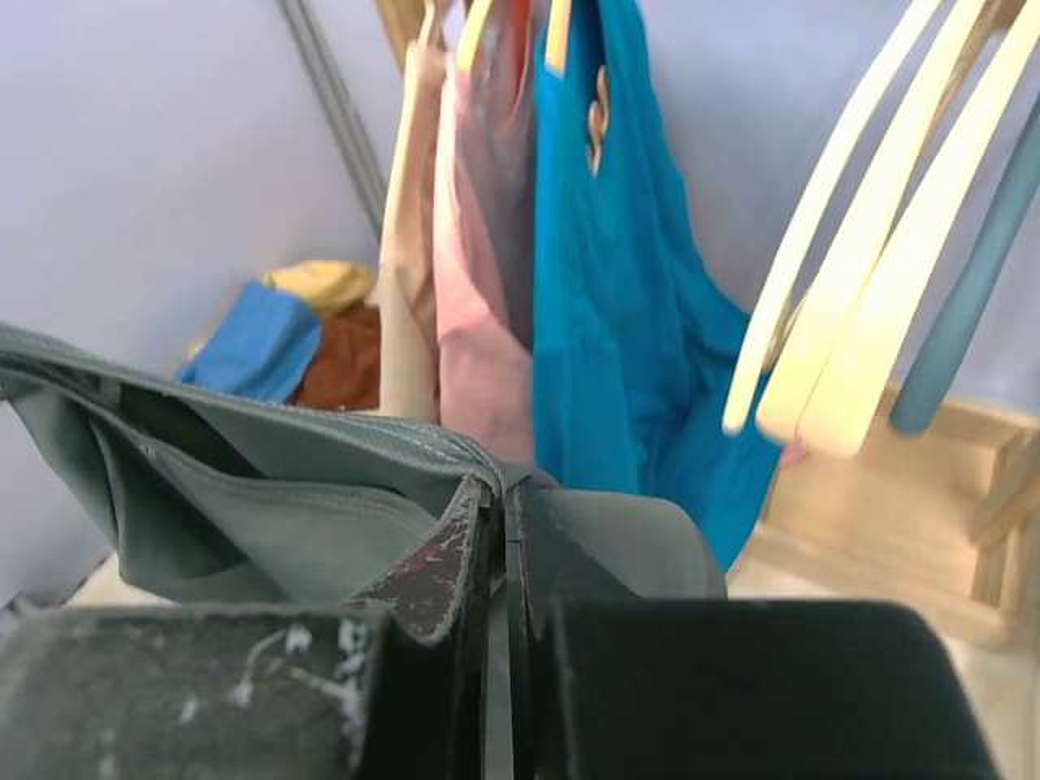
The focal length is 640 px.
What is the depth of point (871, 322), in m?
0.26
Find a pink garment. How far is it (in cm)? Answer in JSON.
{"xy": [485, 153], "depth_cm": 38.4}
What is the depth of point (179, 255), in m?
0.80
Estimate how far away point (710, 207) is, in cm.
75.6
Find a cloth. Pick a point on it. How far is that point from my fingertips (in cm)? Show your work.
Where the fingertips would meet: pixel (504, 482), depth ≈ 14.9 cm
Cloth: pixel (257, 356), depth ≈ 84.5 cm
Forward = object depth − fingertip depth = 84.5 − 14.9 = 69.6 cm
Right of the fingertips ≈ -34.6 cm
Down from the fingertips ≈ -7.2 cm
Distance = √(forward² + right² + down²) = √(69.6² + (-34.6)² + (-7.2)²) = 78.1 cm
